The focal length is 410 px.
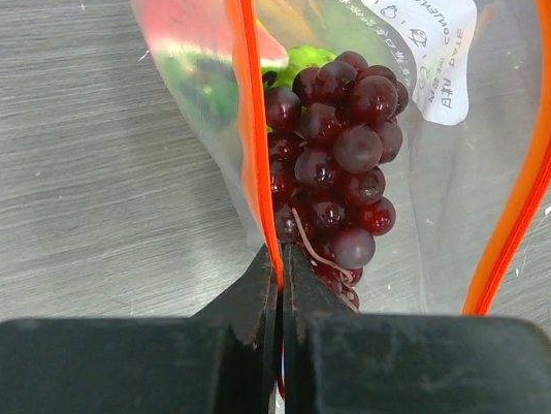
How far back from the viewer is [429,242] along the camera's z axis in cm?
38.7

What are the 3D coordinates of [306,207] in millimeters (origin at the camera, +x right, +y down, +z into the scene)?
(14, 0, 184)

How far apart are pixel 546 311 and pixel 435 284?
15.3cm

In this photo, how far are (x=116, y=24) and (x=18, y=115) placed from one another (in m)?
0.101

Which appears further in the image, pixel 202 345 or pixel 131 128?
pixel 131 128

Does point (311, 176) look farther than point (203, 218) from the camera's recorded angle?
No

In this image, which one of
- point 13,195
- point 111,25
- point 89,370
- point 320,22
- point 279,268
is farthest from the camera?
point 320,22

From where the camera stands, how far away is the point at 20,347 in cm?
3.4

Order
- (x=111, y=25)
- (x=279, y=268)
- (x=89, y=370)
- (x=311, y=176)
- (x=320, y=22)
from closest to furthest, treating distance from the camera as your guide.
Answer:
(x=89, y=370)
(x=279, y=268)
(x=311, y=176)
(x=111, y=25)
(x=320, y=22)

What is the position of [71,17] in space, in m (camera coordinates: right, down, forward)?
(-0.155, -0.144, 0.307)

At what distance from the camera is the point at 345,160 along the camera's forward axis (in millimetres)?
173

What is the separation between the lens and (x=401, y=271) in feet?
1.246

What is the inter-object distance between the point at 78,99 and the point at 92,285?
140 millimetres

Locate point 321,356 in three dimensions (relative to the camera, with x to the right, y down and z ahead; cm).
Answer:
(0.4, 1.3, 3.5)

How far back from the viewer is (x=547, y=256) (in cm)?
43.7

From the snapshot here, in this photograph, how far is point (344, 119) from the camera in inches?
7.14

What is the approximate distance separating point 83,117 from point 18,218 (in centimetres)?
8.6

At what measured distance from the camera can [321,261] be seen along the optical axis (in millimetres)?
186

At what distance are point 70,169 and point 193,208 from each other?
0.309 ft

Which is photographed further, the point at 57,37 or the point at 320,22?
the point at 320,22

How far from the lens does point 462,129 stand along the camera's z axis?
0.394 m

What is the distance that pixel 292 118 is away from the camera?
0.195 m

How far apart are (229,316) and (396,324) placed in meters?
0.054
